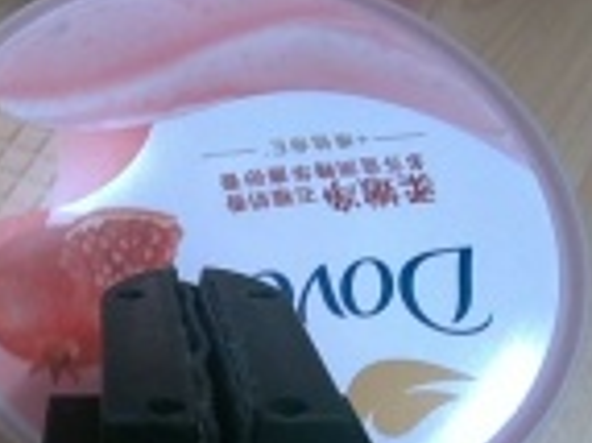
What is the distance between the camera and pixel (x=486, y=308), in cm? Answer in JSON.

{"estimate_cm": 12.0}

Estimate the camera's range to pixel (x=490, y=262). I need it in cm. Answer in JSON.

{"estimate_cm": 12.5}

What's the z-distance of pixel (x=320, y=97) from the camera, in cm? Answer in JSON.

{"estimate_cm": 13.9}

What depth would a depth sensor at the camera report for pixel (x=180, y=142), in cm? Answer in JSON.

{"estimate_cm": 13.3}

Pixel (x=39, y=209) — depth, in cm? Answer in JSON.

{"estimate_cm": 12.3}

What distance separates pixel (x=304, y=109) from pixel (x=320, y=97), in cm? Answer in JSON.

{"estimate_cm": 0.3}

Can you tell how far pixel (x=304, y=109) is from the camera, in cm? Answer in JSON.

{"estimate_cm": 13.7}

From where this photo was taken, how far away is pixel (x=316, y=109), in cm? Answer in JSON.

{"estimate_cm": 13.8}

